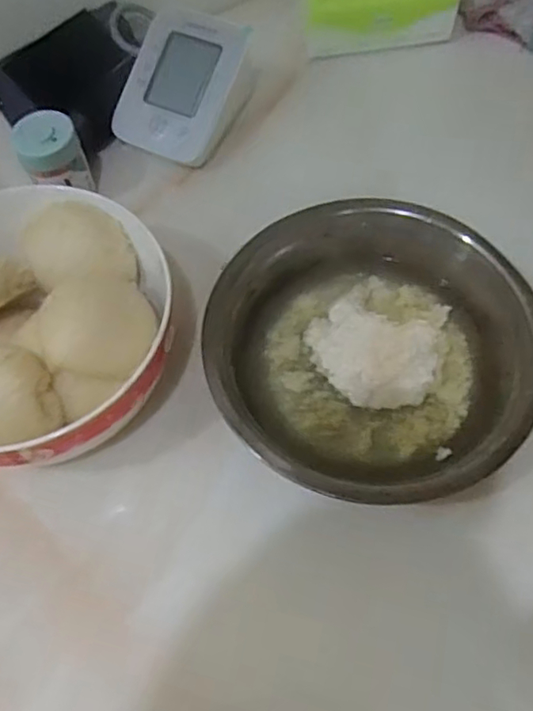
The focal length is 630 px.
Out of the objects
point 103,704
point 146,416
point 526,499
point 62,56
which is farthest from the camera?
point 62,56

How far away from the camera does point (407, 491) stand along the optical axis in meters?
0.376

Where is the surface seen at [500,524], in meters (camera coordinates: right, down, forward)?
(0.153, 0.110, 0.418)

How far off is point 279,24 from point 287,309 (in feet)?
1.064

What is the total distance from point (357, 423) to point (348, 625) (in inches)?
5.09

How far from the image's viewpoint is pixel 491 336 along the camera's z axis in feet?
1.478

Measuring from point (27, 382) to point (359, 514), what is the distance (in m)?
0.231

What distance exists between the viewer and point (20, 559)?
1.369ft

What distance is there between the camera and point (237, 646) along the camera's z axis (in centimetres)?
39.3

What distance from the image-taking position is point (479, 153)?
559 mm

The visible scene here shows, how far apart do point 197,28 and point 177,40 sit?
0.021 meters

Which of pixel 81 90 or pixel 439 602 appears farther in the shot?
pixel 81 90

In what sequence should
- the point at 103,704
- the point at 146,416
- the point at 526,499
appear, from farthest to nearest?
1. the point at 146,416
2. the point at 526,499
3. the point at 103,704

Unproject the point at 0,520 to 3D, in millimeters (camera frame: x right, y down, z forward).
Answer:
(-180, 111, 426)

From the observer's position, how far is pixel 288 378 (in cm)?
46.5

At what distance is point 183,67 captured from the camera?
551 millimetres

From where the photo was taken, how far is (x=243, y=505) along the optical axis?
430 millimetres

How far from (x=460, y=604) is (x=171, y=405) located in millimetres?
236

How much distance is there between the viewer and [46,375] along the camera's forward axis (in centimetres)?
39.8

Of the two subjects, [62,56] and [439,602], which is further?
[62,56]

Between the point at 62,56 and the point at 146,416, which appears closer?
the point at 146,416

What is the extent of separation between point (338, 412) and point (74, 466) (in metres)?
0.190

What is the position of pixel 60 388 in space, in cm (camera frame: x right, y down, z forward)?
(-13.5, 2.1, 41.2)
